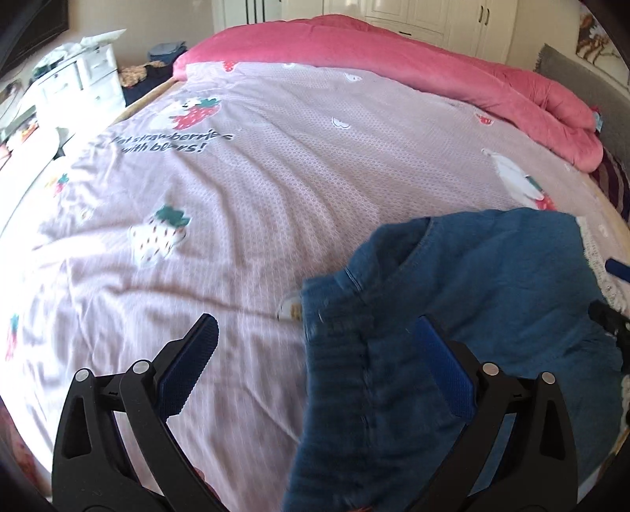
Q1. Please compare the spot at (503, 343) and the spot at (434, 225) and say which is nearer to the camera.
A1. The spot at (503, 343).

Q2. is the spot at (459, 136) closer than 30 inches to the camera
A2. Yes.

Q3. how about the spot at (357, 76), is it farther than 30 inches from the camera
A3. No.

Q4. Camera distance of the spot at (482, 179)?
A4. 9.9 inches.

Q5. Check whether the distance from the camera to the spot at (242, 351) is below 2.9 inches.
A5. No.

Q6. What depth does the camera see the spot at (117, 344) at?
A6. 5.1 inches.

